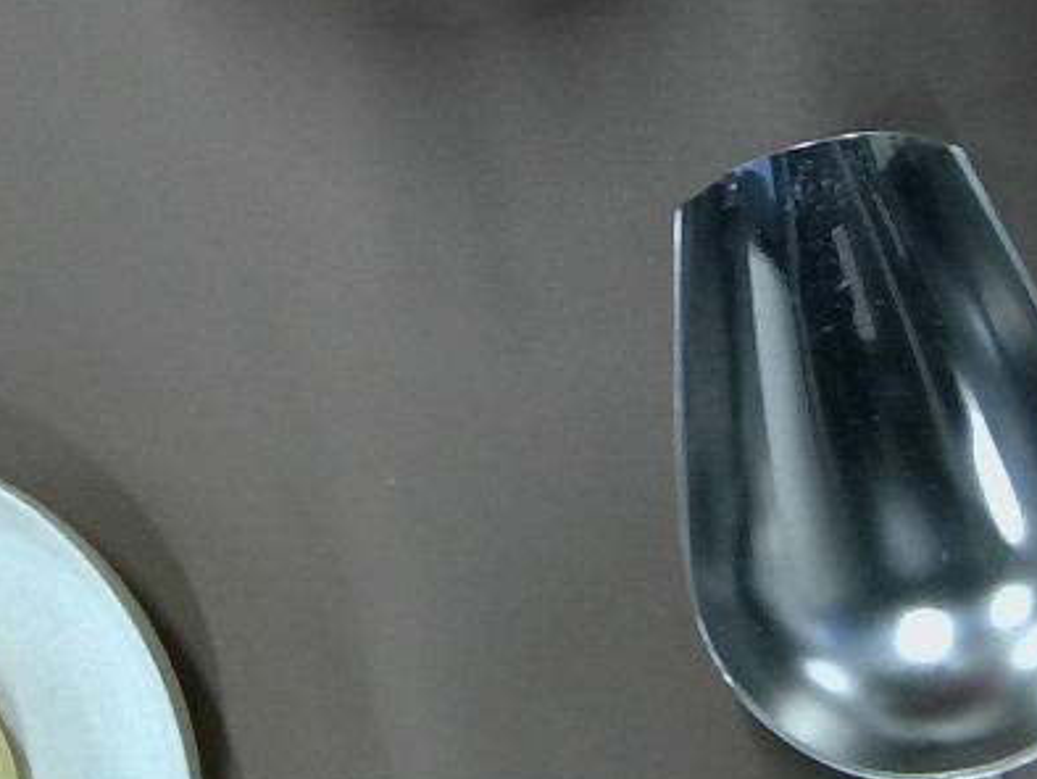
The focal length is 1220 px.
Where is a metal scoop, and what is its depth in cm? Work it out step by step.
Position in the image: (914, 548)
Opposite edges: (739, 167), (1008, 770)
Apparent span = sqrt((1008 - 739)^2 + (770 - 167)^2) = 660 px
Actual span: about 14.4 cm
Distance = focal length * actual span / apparent span = 1220 * 14.4 / 660 = 26.6 cm
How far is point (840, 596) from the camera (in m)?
0.267
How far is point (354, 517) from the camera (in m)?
0.330
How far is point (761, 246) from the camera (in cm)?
28.7
